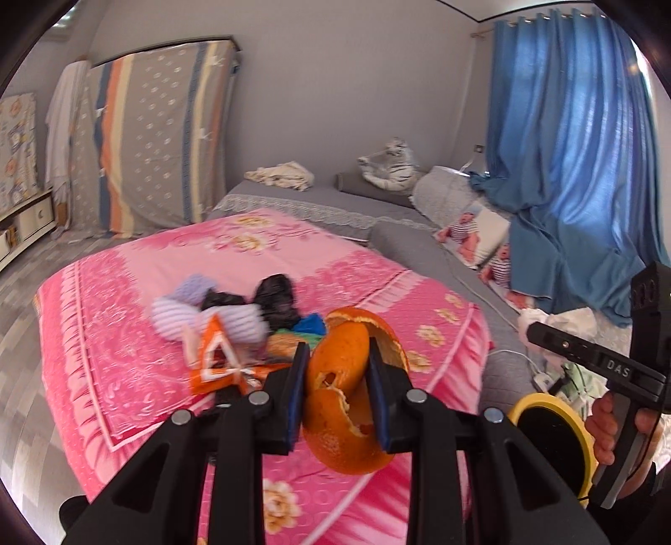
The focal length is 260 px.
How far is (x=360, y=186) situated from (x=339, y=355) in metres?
2.24

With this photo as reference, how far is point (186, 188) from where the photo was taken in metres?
1.64

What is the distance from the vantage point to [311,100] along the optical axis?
74.14 inches

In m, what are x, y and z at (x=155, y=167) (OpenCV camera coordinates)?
(-1.403, -0.918, 1.491)

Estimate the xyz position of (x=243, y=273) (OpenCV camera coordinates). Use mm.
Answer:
(-178, -23, 472)

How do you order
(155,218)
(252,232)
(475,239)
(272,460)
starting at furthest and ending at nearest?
1. (155,218)
2. (475,239)
3. (252,232)
4. (272,460)

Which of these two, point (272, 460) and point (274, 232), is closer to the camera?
point (272, 460)

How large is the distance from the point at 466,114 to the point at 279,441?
10.013 feet

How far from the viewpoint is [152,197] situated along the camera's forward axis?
1.60 m

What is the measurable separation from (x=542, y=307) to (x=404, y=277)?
788mm

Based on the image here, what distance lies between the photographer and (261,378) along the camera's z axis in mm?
229

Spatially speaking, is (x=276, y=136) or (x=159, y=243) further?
(x=276, y=136)

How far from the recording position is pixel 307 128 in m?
2.02

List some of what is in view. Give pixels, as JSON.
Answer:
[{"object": "yellow-rimmed bin", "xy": [550, 440]}]

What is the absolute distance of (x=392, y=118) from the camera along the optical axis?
2.06 metres

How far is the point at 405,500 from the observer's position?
0.576 feet

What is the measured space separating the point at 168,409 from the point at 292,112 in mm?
2414

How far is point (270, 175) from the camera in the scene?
1.77 meters
